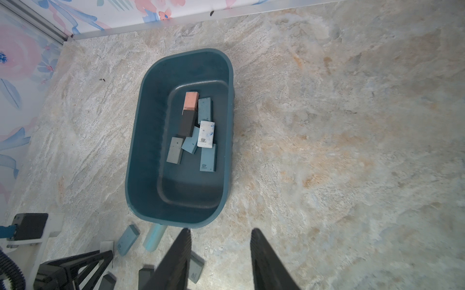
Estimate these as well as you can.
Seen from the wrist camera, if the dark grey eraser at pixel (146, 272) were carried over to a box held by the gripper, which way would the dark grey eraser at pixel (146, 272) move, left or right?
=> right
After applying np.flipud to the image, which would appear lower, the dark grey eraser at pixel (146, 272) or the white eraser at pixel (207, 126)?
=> the white eraser
